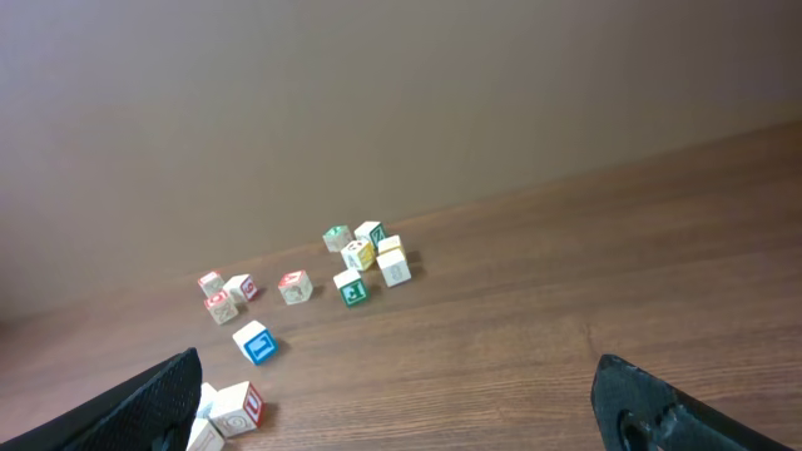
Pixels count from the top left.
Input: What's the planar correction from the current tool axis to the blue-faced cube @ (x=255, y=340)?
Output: It's 15.2 centimeters left and 21.7 centimeters down.
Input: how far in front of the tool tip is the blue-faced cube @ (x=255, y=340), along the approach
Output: 26.6 centimeters along the approach axis.
